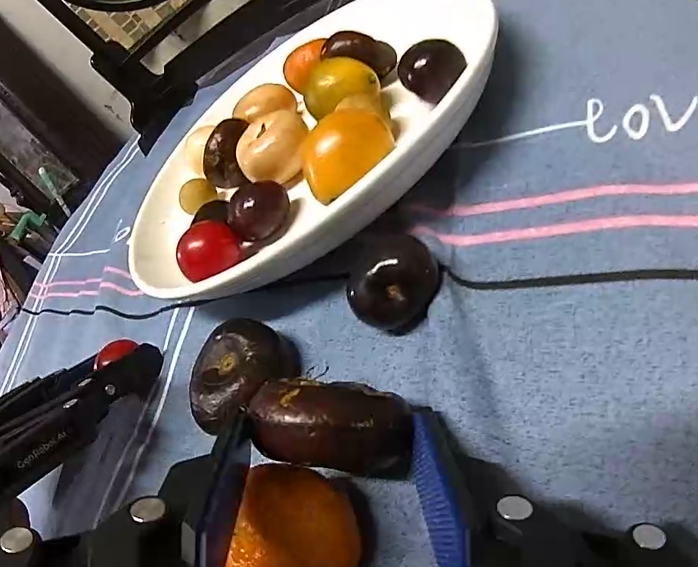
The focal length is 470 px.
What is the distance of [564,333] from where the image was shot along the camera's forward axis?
12.0cm

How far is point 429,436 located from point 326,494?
0.03 m

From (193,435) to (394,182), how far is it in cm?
13.6

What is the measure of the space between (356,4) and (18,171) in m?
1.87

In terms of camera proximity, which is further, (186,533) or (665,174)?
(665,174)

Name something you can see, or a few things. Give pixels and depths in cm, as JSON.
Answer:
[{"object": "dark flat fruit", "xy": [333, 426], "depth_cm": 11.6}, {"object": "orange", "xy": [291, 540], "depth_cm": 10.3}, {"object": "dark plum", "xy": [391, 283], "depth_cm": 14.8}]

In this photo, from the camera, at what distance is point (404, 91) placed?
9.22 inches

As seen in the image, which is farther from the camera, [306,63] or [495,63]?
[306,63]

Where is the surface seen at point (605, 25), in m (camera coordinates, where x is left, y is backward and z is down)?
(-0.124, -0.174, -0.125)

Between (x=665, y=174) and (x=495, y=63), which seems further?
(x=495, y=63)

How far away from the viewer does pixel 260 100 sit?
0.28m

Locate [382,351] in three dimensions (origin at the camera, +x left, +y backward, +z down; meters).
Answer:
(-0.011, -0.158, 0.023)

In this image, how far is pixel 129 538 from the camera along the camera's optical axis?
0.205 feet

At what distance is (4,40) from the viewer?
1.12 m

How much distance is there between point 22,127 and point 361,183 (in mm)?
1738

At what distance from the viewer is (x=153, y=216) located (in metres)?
0.30

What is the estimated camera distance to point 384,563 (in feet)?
0.36

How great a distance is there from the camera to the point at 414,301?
0.490 feet
